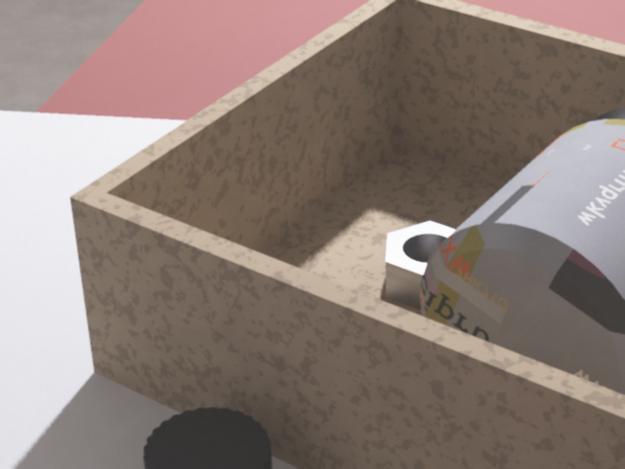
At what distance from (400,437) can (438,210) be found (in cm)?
17.8

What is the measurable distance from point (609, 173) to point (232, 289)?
0.418 feet

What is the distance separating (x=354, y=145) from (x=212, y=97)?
0.369 feet

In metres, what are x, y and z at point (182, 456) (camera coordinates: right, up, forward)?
(-0.040, -0.069, 0.468)

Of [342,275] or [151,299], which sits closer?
[151,299]

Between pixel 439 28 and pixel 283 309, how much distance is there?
201 mm

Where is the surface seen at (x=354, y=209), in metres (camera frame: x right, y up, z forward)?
(0.018, 0.010, 0.627)

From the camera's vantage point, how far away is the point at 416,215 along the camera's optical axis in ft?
2.040

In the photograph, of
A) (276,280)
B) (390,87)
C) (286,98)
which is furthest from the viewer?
(390,87)

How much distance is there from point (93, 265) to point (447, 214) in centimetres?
16.9

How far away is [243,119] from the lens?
0.561 m

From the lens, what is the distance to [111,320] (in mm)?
525

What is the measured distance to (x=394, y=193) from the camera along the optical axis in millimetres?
636

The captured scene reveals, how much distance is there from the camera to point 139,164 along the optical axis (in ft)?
1.712

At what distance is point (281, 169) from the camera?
0.594 metres

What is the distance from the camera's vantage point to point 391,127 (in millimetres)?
657

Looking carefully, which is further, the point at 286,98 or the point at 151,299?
the point at 286,98

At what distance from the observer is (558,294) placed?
0.462 meters

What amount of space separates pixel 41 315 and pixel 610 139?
0.224 meters

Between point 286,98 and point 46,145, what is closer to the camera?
point 286,98

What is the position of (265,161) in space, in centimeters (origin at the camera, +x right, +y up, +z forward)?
(-1.8, 2.8, 58.2)

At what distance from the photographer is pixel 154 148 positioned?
0.531 m

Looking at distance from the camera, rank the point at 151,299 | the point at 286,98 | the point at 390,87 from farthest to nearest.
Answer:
1. the point at 390,87
2. the point at 286,98
3. the point at 151,299
